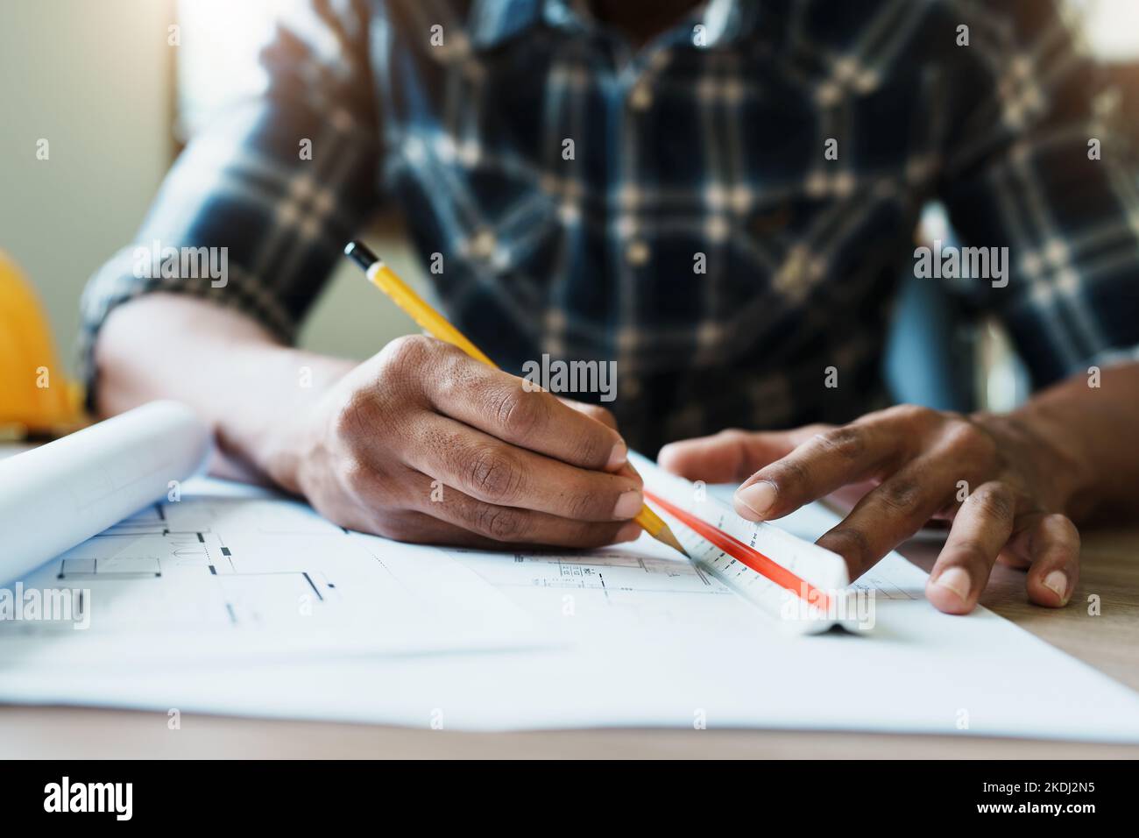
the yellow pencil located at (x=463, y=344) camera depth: 0.409 meters.
